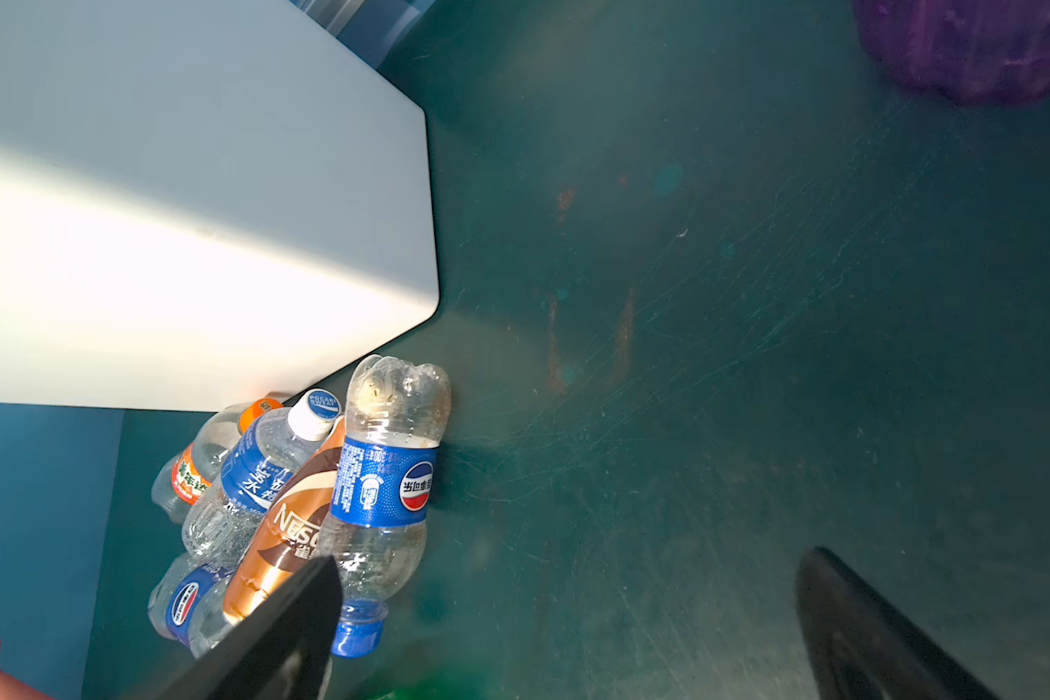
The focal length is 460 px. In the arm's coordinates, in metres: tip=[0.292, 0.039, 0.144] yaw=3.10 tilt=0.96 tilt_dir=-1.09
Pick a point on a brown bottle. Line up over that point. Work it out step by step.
Brown bottle: at (283, 545)
Going straight down, the gripper lands at: (729, 532)
Error right in the picture: about -0.266 m
Error up in the picture: about -0.015 m
Picture right, in the arm's axes = (cos(yaw), sin(yaw)) = (cos(3.10), sin(3.10)) = (-0.999, 0.042)
Picture up, in the arm's axes = (-sin(yaw), cos(yaw)) = (-0.042, -0.999)
Move = error right * picture right + error up * picture up = -0.266 * (-0.999, 0.042) + (-0.015) * (-0.042, -0.999) = (0.266, 0.004) m
Target = tip + move = (0.292, 0.039) + (0.266, 0.004) = (0.558, 0.043) m
Length of the move = sqrt(0.266^2 + 0.004^2) = 0.266 m
Lined up to begin with (within 0.02 m)? 0.266 >= 0.02, so no
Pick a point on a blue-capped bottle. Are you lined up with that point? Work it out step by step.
Blue-capped bottle: at (396, 400)
Going straight down, the gripper lands at: (729, 532)
Error right in the picture: about -0.163 m
Error up in the picture: about 0.062 m
Picture right, in the arm's axes = (cos(yaw), sin(yaw)) = (cos(3.10), sin(3.10)) = (-0.999, 0.042)
Picture up, in the arm's axes = (-sin(yaw), cos(yaw)) = (-0.042, -0.999)
Move = error right * picture right + error up * picture up = -0.163 * (-0.999, 0.042) + 0.062 * (-0.042, -0.999) = (0.160, -0.069) m
Target = tip + move = (0.292, 0.039) + (0.160, -0.069) = (0.452, -0.030) m
Length of the move = sqrt(0.160^2 + (-0.069)^2) = 0.174 m
Lined up (within 0.02 m)? 0.174 >= 0.02, so no
